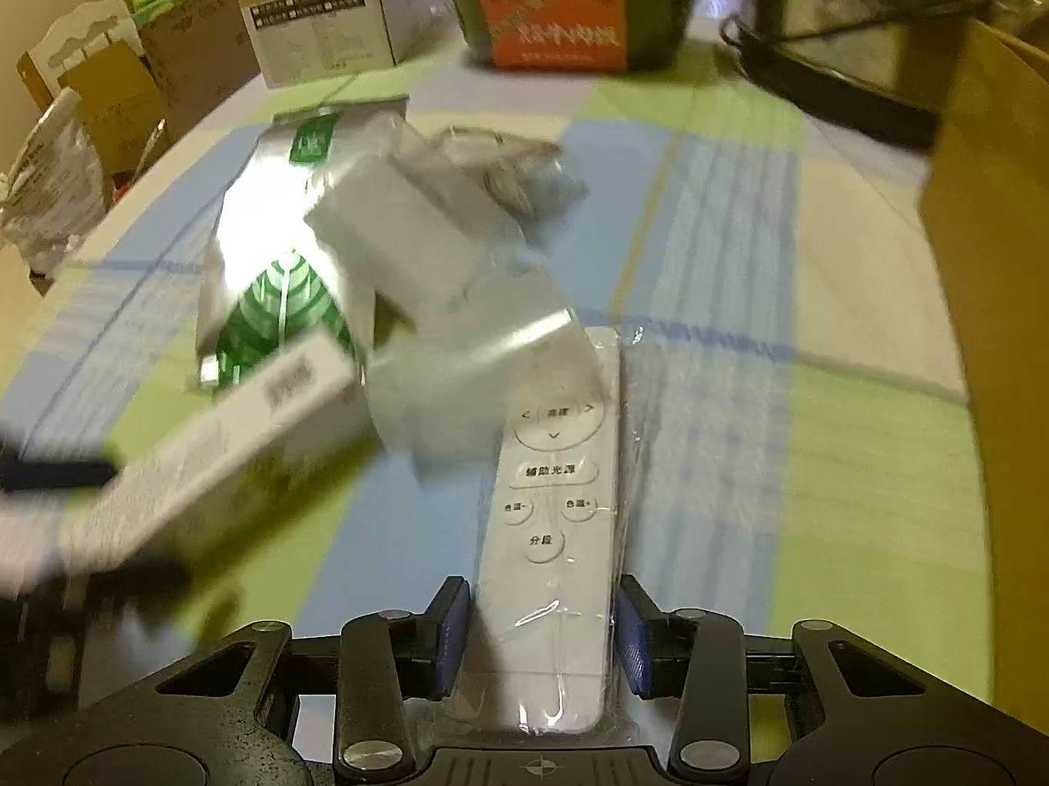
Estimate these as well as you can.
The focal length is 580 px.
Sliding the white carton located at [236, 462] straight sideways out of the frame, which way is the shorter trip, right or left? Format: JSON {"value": "left"}
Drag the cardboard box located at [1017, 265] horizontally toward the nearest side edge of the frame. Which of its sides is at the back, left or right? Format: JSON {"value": "left"}
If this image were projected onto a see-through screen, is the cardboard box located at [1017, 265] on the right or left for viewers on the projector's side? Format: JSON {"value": "right"}
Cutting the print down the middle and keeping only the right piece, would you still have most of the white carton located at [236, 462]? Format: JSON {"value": "no"}
